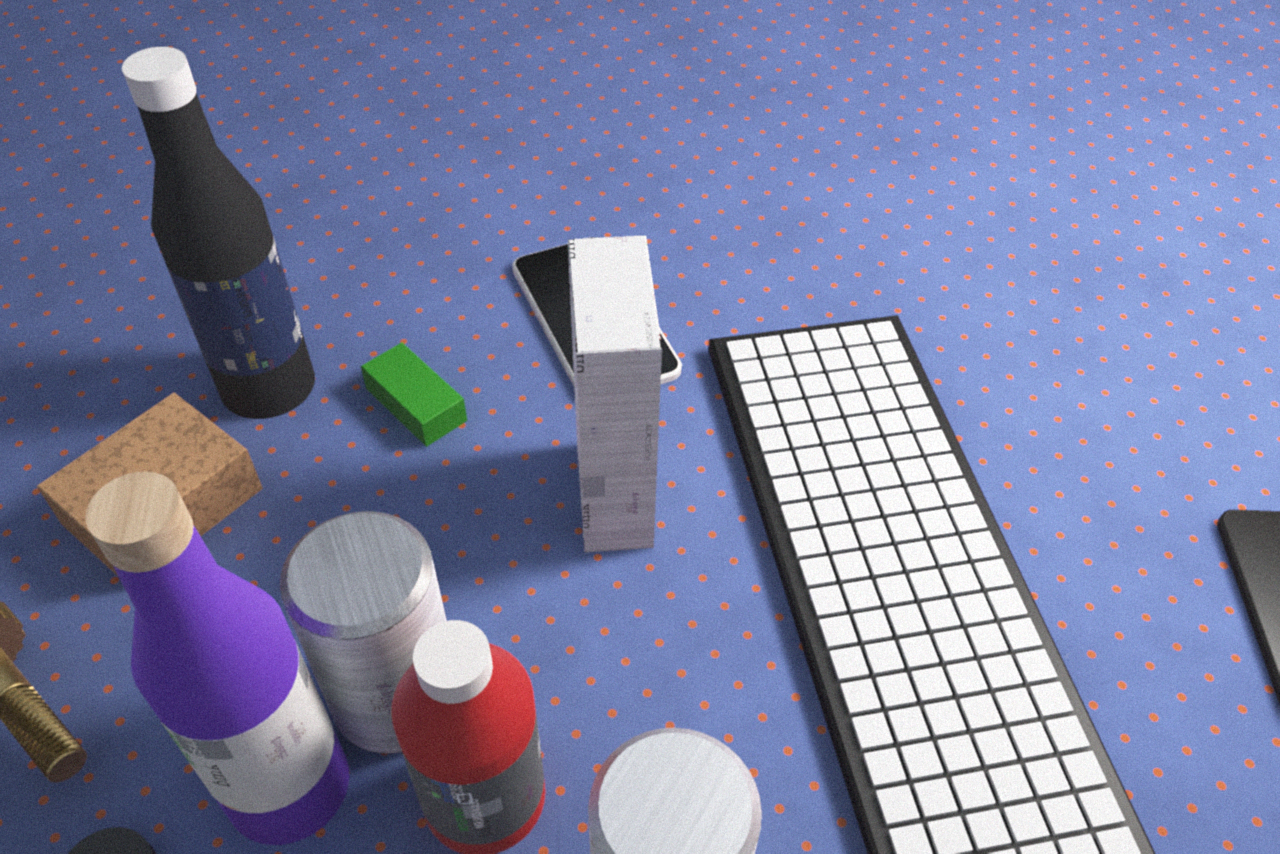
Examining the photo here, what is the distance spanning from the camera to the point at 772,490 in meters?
0.659

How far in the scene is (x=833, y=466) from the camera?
66.8 centimetres

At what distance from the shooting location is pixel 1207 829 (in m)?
0.548

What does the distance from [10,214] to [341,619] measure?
543 millimetres

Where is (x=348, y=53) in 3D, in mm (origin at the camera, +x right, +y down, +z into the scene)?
(-251, -322, 974)

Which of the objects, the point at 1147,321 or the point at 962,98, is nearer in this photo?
the point at 1147,321

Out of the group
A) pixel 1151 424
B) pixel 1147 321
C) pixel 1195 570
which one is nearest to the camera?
pixel 1195 570

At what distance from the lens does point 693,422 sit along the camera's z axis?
710 mm

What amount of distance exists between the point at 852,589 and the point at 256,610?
0.317 metres

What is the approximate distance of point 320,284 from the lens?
0.787 meters

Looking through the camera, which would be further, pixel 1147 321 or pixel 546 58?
pixel 546 58

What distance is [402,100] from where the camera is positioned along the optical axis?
3.051ft

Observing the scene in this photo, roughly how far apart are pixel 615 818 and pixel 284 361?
0.380 m

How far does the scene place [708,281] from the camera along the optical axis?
0.794 meters

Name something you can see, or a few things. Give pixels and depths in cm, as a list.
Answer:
- box [615, 389]: 54.1 cm
- block [414, 394]: 69.2 cm

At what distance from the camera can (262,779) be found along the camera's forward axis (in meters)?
0.483

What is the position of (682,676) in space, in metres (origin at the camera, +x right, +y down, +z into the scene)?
(0.022, 0.132, 0.597)

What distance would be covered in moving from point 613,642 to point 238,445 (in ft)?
0.793
